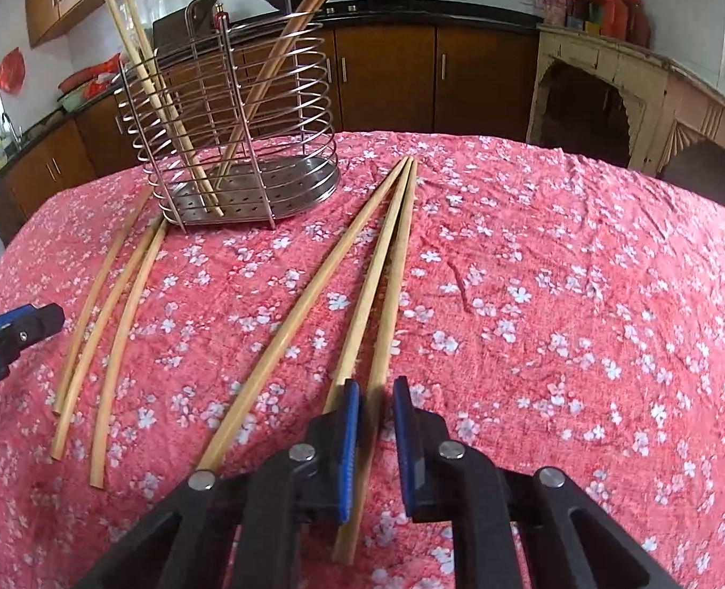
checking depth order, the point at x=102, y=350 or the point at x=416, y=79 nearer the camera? The point at x=102, y=350.
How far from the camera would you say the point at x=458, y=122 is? 46.5 in.
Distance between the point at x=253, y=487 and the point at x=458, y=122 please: 55.7 in.
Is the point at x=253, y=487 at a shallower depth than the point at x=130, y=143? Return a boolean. True
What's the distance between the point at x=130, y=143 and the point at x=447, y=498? 75.5 in.
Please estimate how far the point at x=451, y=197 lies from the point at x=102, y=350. 9.9 in.
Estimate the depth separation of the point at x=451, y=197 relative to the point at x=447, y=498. 6.0 in.
